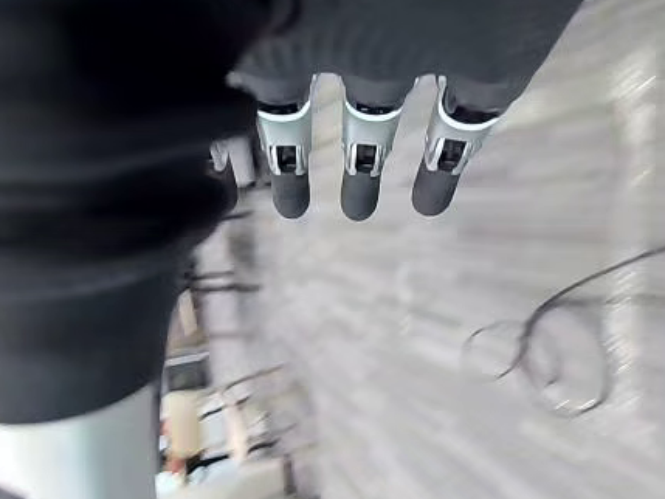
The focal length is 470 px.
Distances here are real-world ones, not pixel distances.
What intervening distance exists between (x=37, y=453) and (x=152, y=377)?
0.022 m

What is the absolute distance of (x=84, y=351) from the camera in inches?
2.54

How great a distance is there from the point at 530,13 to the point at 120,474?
106mm

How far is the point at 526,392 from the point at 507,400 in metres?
0.050

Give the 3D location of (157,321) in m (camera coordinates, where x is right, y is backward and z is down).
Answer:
(-0.029, -0.073, 0.012)

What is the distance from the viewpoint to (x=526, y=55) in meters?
0.092

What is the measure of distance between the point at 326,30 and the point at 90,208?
0.149 ft

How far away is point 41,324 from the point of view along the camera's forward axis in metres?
0.059

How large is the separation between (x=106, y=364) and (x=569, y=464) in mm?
943

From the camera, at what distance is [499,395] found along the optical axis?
3.064ft

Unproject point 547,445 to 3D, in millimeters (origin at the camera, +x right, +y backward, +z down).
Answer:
(392, -850, 359)

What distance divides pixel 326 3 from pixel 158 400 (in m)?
0.080

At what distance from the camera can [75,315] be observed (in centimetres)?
6.1

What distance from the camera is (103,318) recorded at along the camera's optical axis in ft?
0.211

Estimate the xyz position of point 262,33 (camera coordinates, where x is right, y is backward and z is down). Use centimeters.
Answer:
(-0.9, -6.4, -2.8)

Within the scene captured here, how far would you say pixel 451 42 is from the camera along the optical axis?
85mm

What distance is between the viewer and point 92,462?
0.075 meters

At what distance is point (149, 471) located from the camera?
0.087 meters
